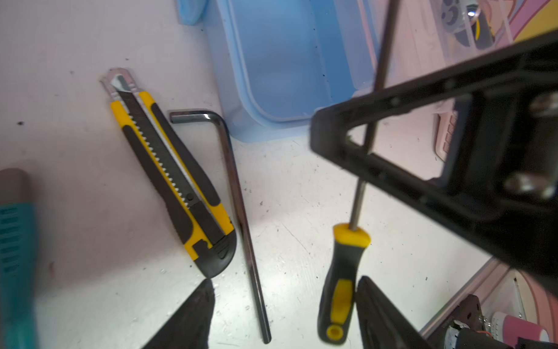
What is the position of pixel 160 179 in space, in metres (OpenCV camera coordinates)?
(-0.087, 0.004, 0.153)

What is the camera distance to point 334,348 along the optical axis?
21.8 centimetres

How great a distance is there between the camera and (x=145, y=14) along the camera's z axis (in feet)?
0.575

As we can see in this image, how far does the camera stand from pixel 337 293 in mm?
98

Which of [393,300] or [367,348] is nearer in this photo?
[367,348]

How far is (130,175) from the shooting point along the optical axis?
0.157 m

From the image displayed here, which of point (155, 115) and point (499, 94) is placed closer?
point (499, 94)

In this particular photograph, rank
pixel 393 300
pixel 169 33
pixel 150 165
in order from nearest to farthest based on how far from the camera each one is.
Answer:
pixel 150 165, pixel 169 33, pixel 393 300

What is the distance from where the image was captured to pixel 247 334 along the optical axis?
0.591ft

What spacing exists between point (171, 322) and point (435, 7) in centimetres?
28.7

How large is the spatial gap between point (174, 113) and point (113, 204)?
0.257ft

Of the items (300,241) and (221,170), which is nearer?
(221,170)

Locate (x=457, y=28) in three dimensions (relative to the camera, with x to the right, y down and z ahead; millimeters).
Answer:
(156, -119, 175)

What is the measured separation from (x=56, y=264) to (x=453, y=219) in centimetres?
21.6

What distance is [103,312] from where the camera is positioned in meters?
0.141

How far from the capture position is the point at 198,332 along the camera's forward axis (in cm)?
7.9

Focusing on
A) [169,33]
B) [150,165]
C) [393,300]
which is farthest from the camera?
[393,300]

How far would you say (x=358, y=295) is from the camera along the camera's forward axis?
9.1cm

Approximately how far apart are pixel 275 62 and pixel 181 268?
8.21 inches

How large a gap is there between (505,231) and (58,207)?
22.8cm

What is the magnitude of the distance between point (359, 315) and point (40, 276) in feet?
0.620

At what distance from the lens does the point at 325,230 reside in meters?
0.231

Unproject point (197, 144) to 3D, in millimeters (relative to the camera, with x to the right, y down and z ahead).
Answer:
(-71, -25, 181)
